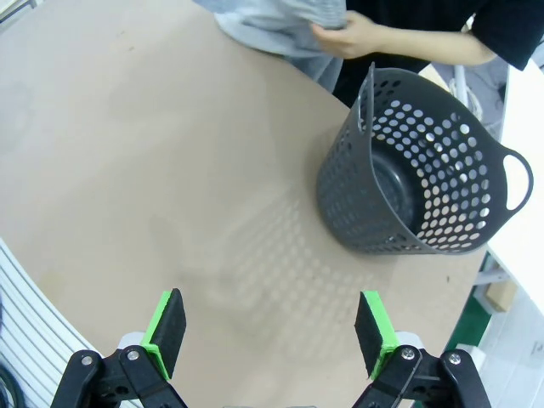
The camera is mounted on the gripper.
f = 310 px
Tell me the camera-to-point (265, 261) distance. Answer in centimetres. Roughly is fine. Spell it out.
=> Forty-five centimetres
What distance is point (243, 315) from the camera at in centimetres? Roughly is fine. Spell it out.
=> Forty-two centimetres
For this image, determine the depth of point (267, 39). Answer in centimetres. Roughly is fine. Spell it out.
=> Fifty-two centimetres
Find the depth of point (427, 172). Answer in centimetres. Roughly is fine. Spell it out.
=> Forty-seven centimetres
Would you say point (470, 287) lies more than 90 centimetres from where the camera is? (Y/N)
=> N
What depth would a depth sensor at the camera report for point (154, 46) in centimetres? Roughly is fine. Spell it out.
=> Fifty centimetres
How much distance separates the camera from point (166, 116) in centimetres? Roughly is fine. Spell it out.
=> Forty-seven centimetres
